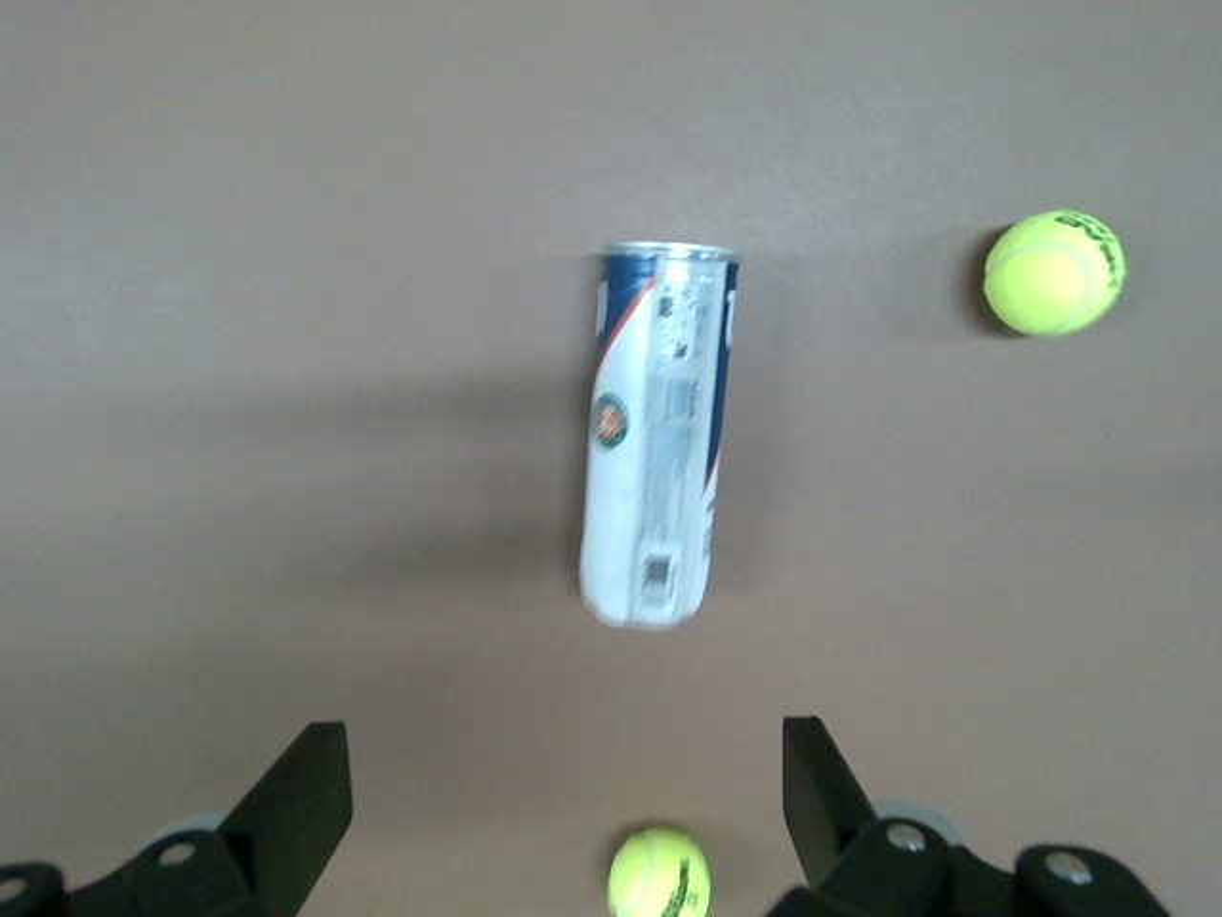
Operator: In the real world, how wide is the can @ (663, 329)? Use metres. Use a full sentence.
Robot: The can @ (663, 329) has a width of 0.072 metres.
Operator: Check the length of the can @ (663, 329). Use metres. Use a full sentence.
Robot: The estimate for the length of the can @ (663, 329) is 0.206 metres.
